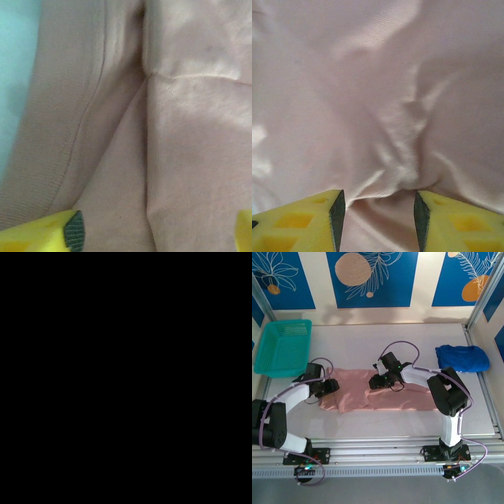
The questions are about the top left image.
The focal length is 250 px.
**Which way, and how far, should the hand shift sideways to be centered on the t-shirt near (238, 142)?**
right: 4.2 centimetres

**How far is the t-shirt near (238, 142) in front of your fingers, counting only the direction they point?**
around 4.9 centimetres

